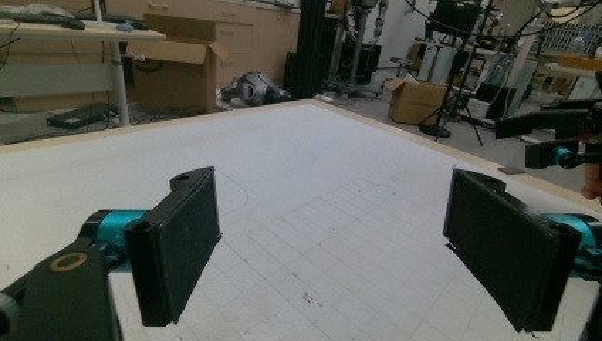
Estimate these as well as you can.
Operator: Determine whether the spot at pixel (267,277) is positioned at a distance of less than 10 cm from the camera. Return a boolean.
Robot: false
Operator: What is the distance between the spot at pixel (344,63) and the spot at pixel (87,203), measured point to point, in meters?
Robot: about 3.819 m
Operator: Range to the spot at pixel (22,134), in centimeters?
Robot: about 173.7 cm
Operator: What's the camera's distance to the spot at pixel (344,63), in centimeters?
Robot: about 377.4 cm
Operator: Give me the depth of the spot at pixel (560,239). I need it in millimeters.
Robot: about 59 mm
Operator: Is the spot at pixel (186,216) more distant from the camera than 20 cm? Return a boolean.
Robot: false
